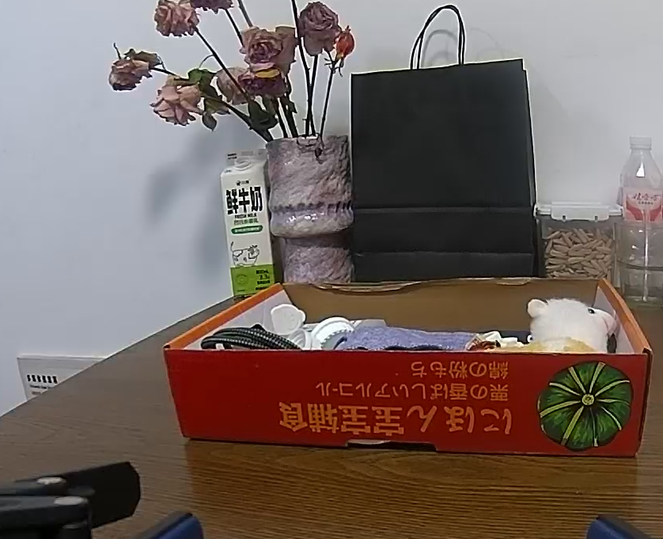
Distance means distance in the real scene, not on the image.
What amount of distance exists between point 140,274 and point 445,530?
39.09 inches

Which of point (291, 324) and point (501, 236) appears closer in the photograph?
point (291, 324)

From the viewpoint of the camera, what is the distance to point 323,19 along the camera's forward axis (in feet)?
2.422

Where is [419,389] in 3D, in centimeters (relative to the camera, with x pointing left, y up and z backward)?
(-5.3, -7.3, -34.9)

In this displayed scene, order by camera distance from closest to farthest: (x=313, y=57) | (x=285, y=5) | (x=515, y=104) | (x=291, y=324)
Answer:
(x=291, y=324) → (x=515, y=104) → (x=313, y=57) → (x=285, y=5)

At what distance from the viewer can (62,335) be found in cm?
128.2

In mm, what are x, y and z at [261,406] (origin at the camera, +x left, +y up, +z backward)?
(48, -91, -389)

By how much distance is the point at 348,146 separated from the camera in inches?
34.99

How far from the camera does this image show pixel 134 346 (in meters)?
0.709

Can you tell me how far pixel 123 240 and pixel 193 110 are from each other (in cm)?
44.2

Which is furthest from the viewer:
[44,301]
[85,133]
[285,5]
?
[44,301]

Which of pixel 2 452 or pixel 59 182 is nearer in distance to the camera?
pixel 2 452

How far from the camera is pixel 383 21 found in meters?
0.880

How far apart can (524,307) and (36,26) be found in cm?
123.2

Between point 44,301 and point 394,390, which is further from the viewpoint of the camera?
point 44,301

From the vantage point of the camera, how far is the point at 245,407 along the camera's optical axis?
0.393 m

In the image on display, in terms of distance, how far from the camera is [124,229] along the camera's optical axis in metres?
1.149

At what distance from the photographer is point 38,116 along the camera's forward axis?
119.7 centimetres

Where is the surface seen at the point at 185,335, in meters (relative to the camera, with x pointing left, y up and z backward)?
(0.110, -0.047, -0.433)

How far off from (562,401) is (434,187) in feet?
1.660

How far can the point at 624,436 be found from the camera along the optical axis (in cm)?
31.6

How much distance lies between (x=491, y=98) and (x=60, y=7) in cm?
97.2

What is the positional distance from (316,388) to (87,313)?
101.4 cm
